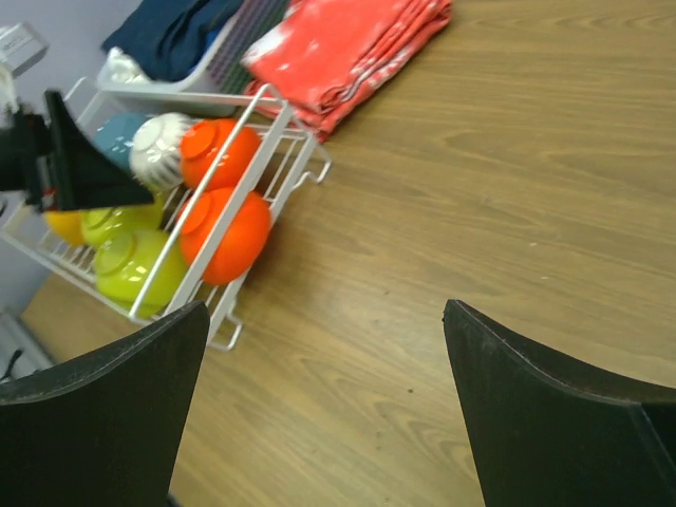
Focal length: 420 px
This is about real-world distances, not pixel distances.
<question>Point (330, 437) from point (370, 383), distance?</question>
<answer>6.0 centimetres</answer>
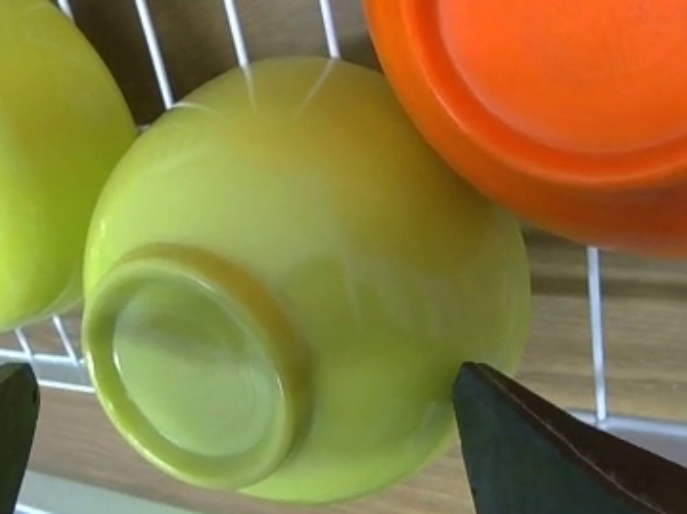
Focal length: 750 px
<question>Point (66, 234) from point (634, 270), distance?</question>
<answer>15.6 centimetres</answer>
